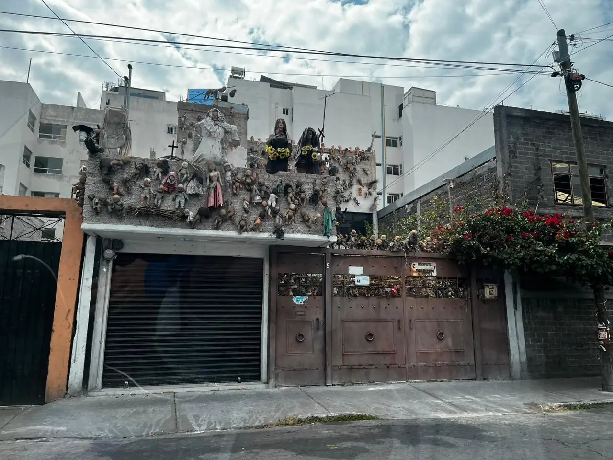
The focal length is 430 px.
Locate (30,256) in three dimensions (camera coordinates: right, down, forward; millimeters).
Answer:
(-5001, 474, 7777)

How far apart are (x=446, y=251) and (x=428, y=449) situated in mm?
5452

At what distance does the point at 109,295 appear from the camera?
8.12m

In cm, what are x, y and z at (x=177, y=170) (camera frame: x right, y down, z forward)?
(-243, -112, 808)

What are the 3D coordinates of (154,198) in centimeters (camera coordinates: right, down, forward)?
(-277, -58, 780)

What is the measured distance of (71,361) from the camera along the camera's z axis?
297 inches

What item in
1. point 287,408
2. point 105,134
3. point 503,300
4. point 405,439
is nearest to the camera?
point 405,439

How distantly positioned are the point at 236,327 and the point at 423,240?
4.66 meters

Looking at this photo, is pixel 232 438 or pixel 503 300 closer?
pixel 232 438

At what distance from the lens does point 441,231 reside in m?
10.1

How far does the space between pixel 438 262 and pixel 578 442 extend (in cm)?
471

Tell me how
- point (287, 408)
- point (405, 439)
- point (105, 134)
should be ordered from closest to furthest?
point (405, 439)
point (287, 408)
point (105, 134)

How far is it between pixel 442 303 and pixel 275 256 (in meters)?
3.88

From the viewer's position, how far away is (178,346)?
8281mm

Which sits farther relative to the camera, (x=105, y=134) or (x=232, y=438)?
(x=105, y=134)

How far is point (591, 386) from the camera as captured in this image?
9.04m

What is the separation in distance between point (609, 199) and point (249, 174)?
957 centimetres

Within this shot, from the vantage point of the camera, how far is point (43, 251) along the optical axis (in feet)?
25.8

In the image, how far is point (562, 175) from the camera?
11.1 metres

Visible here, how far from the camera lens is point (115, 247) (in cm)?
823

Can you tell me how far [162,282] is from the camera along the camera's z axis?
8430 mm

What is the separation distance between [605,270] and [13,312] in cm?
1128
